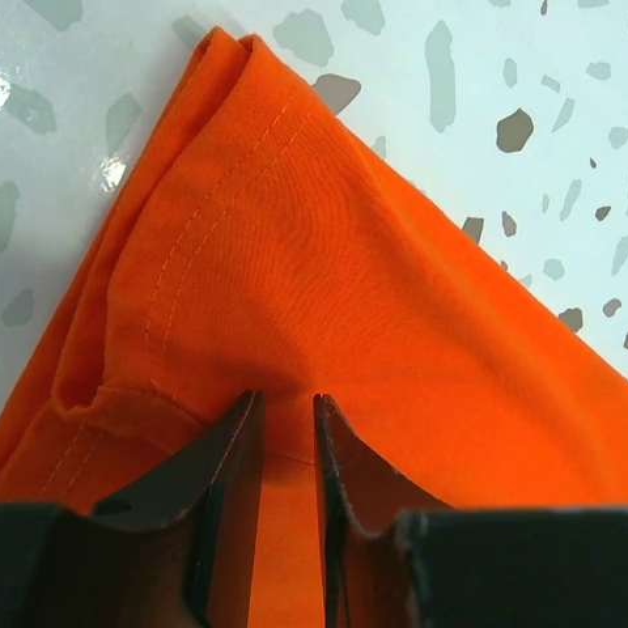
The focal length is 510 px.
### Forward distance along the approach axis, fingertips to the orange t-shirt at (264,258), in centimetres? Tell me briefly.
It's 2.7 cm.

### Left/right offset of the orange t-shirt with respect to the end effector, in centimetres? Tell me briefly.
0.6 cm left, more or less.

